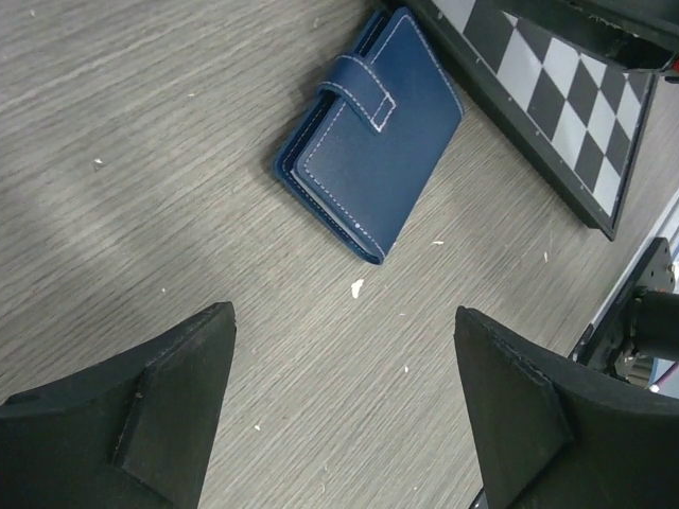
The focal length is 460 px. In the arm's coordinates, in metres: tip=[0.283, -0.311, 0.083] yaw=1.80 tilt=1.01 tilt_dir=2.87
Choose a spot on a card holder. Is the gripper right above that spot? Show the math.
Card holder: pixel (362, 151)
Spot straight below the gripper: (250, 292)
Error right in the image ≈ 0.043 m
Error up in the image ≈ 0.064 m
Image right, in the arm's axes = (cos(yaw), sin(yaw)) = (cos(1.80), sin(1.80)) = (-0.227, 0.974)
Image up, in the arm's axes = (-sin(yaw), cos(yaw)) = (-0.974, -0.227)
Move = error right · image right + error up · image up = 0.043 · (-0.227, 0.974) + 0.064 · (-0.974, -0.227) = (-0.072, 0.027) m
Target = tip + move = (0.283, -0.311) + (-0.072, 0.027) = (0.211, -0.284) m
Distance to move = √((-0.072)² + 0.027²) = 0.077 m
Lined up (within 0.02 m)? 0.077 ≥ 0.02, so no
